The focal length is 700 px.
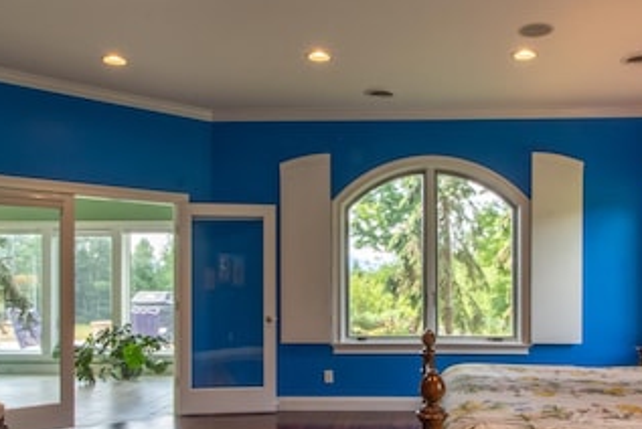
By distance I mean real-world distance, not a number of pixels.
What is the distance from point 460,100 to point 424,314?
75.1 inches

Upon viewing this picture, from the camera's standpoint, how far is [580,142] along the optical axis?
6.23 m

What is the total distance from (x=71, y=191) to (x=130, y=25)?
1767mm

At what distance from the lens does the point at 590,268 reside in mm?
6096

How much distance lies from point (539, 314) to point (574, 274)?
463 millimetres

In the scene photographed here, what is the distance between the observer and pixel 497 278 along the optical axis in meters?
6.33

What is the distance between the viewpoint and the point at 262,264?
6386 mm

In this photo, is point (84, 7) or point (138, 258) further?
point (138, 258)

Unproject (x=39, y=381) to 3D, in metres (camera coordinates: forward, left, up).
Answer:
(5.45, 2.20, -1.31)

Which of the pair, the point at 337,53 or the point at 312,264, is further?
the point at 312,264

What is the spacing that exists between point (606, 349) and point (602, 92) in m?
2.20

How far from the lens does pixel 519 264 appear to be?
626cm

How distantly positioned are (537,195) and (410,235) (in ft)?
3.86

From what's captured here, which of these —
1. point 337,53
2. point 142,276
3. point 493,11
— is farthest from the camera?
point 142,276

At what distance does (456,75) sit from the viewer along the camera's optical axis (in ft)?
17.6

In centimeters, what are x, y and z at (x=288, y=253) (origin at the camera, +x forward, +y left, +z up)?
(635, 29, -37)

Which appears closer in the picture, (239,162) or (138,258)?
(239,162)

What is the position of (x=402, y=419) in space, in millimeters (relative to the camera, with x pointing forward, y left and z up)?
(5729, -683, -1731)

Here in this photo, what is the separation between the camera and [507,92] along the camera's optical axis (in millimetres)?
5799

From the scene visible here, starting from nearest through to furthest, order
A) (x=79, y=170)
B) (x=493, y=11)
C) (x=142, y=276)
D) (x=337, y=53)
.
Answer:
(x=493, y=11) < (x=337, y=53) < (x=79, y=170) < (x=142, y=276)

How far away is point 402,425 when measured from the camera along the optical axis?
18.0ft

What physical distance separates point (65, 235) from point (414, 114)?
3.12m

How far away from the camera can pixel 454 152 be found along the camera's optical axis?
6.35m
